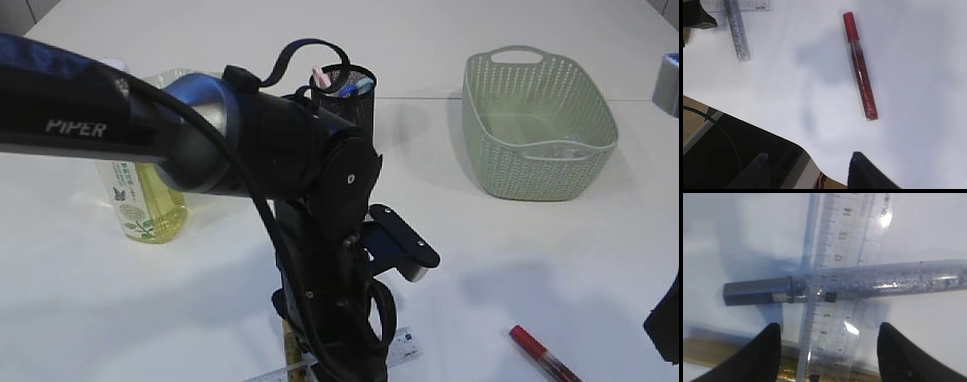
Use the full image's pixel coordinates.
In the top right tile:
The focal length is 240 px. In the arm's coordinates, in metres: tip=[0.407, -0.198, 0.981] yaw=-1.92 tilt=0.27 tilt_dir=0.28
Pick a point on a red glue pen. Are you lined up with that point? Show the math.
Red glue pen: pixel (861, 69)
Going straight down, the gripper lands at: (829, 97)
Gap right in the image ≈ 0.038 m
Gap up in the image ≈ 0.035 m
Image right, in the arm's axes = (cos(yaw), sin(yaw)) = (cos(-1.92), sin(-1.92)) = (-0.342, -0.940)
Image up, in the arm's axes = (-sin(yaw), cos(yaw)) = (0.940, -0.342)
Move = gap right × image right + gap up × image up = 0.038 × (-0.342, -0.940) + 0.035 × (0.940, -0.342) = (0.020, -0.048) m
New position = tip + move = (0.407, -0.198) + (0.020, -0.048) = (0.427, -0.246) m
Length of the move = √(0.020² + (-0.048)²) = 0.052 m
Lined up (within 0.02 m)? 0.052 ≥ 0.02, so no
